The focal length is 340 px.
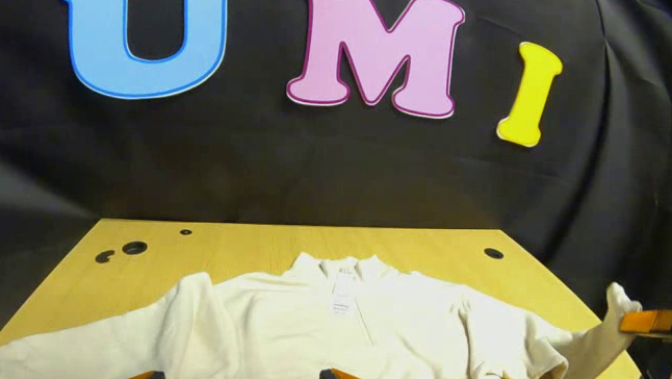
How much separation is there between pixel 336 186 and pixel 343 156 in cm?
8.0

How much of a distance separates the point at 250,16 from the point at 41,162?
55.8cm

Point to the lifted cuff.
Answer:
(602, 334)

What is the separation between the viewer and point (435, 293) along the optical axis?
55.2cm

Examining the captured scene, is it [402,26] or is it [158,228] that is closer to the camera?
[402,26]

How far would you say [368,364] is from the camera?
39.0 cm

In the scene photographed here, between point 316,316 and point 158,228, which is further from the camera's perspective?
point 158,228

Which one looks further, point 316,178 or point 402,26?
point 316,178

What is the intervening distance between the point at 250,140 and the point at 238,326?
384 millimetres

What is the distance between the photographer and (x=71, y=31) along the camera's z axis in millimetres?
393

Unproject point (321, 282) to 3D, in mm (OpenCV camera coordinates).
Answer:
(-19, 178, 547)

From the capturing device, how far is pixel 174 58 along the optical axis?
1.596ft

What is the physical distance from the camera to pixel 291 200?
714mm

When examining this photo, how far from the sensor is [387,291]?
549mm

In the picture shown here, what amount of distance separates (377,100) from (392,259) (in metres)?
0.357

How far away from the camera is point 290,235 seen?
2.376ft

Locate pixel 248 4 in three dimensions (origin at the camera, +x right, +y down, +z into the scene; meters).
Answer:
(-0.122, -0.366, 0.480)

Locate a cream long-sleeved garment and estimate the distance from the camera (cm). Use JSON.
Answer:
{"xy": [327, 346], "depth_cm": 41.1}

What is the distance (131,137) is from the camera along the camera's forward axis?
1.816 ft
